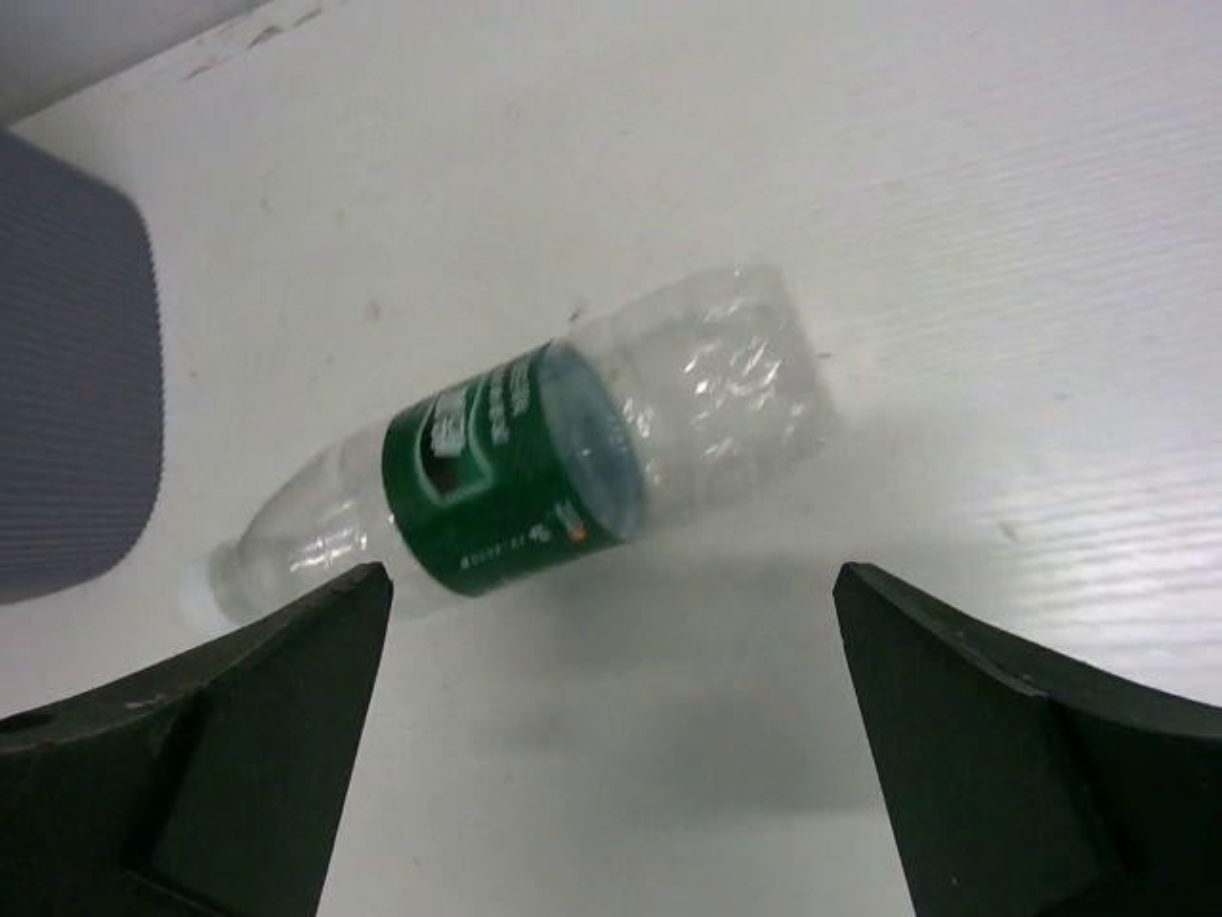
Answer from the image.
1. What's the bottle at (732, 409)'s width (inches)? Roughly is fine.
About 2 in
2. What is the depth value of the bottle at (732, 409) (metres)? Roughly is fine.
About 0.24 m
